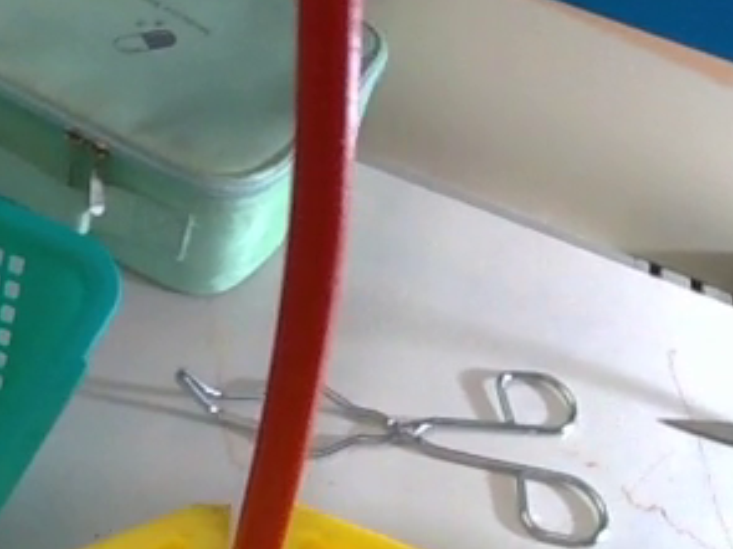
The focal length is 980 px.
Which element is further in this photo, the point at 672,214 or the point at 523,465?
the point at 672,214

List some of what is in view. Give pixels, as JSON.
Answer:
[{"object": "red cable", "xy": [319, 95]}]

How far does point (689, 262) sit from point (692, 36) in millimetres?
184

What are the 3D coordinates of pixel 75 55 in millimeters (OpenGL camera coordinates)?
(-167, 126, -540)

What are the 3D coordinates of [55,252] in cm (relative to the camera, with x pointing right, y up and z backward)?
(-13.4, 0.9, -41.0)

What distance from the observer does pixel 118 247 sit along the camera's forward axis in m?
0.535

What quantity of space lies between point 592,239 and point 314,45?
0.735 metres

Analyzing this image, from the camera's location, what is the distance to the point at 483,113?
0.729m

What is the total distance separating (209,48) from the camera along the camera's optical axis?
0.584 metres

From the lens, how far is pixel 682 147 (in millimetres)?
710

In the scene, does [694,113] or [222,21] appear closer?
[222,21]

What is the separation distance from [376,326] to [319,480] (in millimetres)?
116

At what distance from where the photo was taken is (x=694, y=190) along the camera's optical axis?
0.729 meters

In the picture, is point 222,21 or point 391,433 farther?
point 222,21

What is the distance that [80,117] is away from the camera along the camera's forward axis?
499 millimetres

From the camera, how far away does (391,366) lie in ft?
1.842

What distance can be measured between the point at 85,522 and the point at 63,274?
115 mm

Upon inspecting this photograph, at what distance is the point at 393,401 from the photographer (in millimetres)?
544
